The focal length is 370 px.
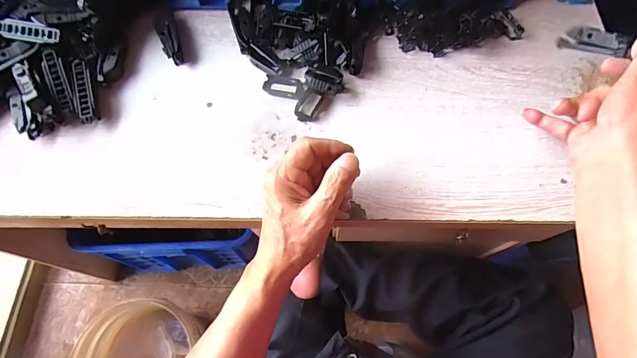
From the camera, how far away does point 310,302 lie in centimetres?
54.9

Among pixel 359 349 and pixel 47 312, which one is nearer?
pixel 359 349

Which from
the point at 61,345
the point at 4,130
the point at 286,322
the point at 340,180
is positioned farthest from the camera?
the point at 61,345

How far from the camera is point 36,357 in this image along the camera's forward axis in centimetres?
106.4

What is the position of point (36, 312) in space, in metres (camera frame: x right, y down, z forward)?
(-0.803, 0.379, 1.056)

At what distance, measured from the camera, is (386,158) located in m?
0.410

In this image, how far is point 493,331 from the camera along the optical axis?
0.512 m

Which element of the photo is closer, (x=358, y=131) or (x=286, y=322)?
(x=358, y=131)

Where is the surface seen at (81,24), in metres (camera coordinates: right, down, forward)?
(-0.265, -0.173, 0.414)

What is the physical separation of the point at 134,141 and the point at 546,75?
50.1 centimetres

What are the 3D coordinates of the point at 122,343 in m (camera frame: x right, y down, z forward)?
(-0.494, 0.415, 0.935)

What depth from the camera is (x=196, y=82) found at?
1.468 ft

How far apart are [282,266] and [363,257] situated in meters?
0.251

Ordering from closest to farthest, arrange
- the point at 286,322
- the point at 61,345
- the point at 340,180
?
the point at 340,180 < the point at 286,322 < the point at 61,345

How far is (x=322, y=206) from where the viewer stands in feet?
1.009

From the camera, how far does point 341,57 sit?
1.448 feet

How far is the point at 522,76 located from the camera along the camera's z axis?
46.4 centimetres

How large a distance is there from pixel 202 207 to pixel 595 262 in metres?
0.369

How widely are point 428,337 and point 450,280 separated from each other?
3.39 inches

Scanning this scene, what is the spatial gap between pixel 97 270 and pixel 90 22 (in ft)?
2.604

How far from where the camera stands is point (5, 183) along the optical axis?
408 millimetres

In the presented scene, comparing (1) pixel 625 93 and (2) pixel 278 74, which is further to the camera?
(2) pixel 278 74

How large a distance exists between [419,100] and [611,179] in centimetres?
20.8
